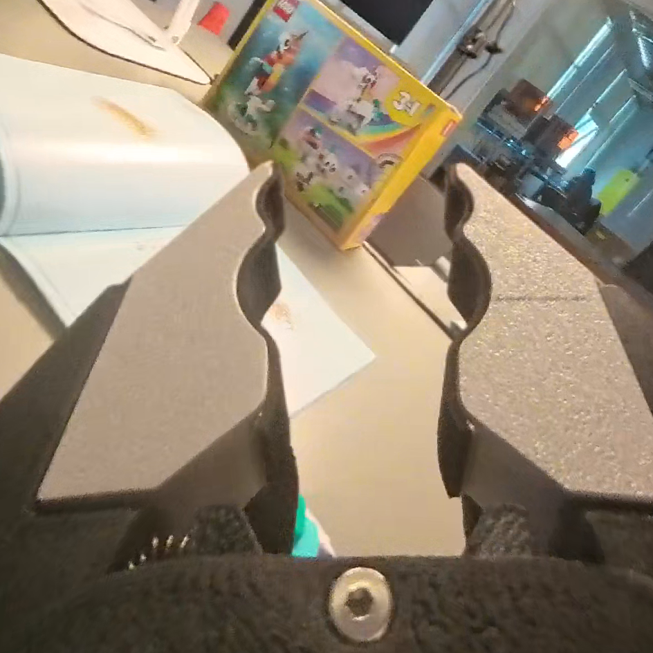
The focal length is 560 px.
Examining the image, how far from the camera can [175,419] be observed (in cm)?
7.7

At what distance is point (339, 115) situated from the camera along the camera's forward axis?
16.69 inches

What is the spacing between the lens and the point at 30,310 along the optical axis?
217 millimetres

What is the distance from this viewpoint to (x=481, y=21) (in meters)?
0.676

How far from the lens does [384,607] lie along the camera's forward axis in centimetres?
5.7

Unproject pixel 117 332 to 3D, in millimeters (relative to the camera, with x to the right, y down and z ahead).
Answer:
(-31, -1, 89)

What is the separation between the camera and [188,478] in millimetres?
71

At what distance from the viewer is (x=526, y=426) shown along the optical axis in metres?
0.072

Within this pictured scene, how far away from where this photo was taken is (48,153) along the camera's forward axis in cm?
23.5

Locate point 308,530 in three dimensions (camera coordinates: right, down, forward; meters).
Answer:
(-0.005, 0.065, 0.210)

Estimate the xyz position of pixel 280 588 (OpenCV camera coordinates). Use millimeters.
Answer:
(-4, 23, 58)

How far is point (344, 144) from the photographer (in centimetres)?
42.7
